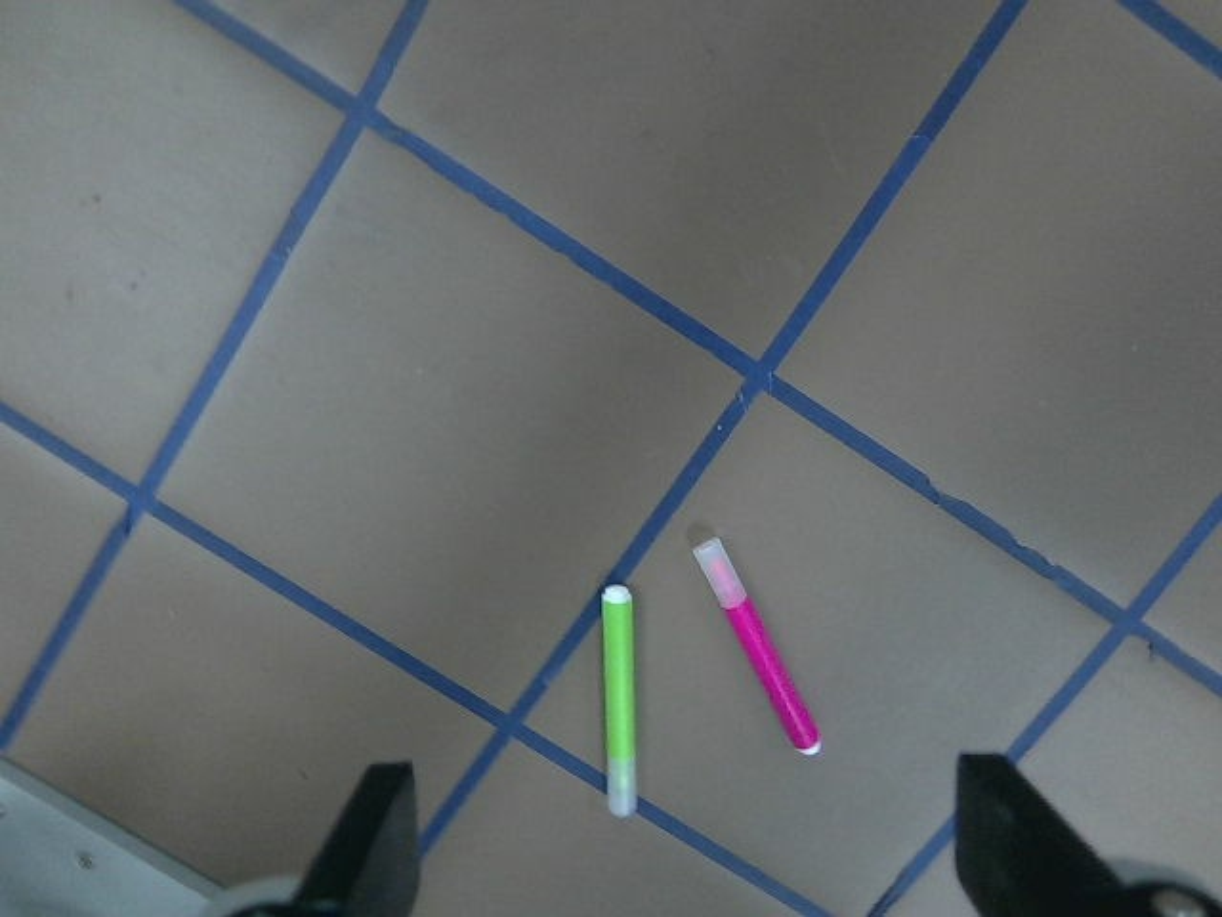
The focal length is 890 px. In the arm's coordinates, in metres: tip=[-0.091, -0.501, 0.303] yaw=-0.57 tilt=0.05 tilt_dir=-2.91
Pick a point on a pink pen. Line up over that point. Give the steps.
Pink pen: pixel (795, 717)
Going straight down, the gripper lands at: (659, 481)
Offset right in the picture ≈ 0.072 m
Offset up in the picture ≈ -0.131 m
Picture right, in the arm's axes = (cos(yaw), sin(yaw)) = (cos(-0.57), sin(-0.57)) = (0.842, -0.540)
Picture up, in the arm's axes = (-sin(yaw), cos(yaw)) = (0.540, 0.842)
Move = offset right · picture right + offset up · picture up = 0.072 · (0.842, -0.540) + (-0.131) · (0.540, 0.842) = (-0.010, -0.149) m
New position = tip + move = (-0.091, -0.501) + (-0.010, -0.149) = (-0.101, -0.650) m
Distance to move = √((-0.010)² + (-0.149)²) = 0.149 m
Already lined up (within 0.02 m)? 0.149 ≥ 0.02, so no
